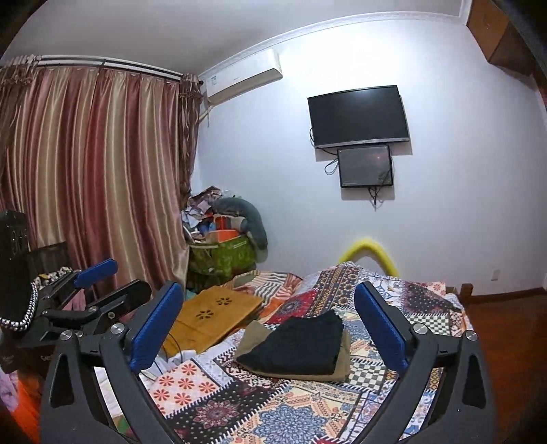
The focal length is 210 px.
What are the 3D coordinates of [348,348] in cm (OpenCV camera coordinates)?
(21.4, 31.3, 45.4)

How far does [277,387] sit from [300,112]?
1799 millimetres

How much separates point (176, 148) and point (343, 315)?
2.079 metres

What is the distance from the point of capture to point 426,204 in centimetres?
120.1

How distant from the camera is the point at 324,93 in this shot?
4.680 feet

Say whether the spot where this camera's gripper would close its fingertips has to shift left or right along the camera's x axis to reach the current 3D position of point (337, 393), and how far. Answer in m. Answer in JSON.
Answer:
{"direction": "right", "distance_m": 0.152}

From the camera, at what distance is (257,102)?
69.27 inches

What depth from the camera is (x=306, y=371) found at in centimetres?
38.8

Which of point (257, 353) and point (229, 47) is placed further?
point (229, 47)

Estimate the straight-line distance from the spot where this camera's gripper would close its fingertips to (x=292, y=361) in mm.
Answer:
406

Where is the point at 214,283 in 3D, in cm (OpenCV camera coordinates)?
(-47.3, 51.9, 185.5)

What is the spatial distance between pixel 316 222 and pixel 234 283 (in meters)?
0.831

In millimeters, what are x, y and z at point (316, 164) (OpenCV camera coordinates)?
(399, -498, 1603)

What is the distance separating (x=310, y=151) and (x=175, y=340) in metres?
1.570

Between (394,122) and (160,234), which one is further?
(160,234)

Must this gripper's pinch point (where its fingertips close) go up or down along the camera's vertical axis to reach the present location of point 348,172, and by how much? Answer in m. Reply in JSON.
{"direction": "up", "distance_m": 0.434}

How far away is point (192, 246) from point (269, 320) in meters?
1.262

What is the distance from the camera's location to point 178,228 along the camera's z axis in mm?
1846

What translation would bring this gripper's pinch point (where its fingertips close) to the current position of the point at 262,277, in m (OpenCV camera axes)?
(-0.024, 0.267, 1.123)

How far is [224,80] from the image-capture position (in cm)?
174.7

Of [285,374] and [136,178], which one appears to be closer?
[285,374]

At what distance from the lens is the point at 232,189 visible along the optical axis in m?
2.073

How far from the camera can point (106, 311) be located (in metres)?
0.092

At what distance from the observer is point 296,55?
1.449 meters

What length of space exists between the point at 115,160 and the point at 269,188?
1375 millimetres

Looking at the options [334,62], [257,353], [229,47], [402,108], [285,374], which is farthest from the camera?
[229,47]

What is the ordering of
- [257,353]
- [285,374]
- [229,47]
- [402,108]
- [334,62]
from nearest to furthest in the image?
[285,374]
[257,353]
[402,108]
[334,62]
[229,47]
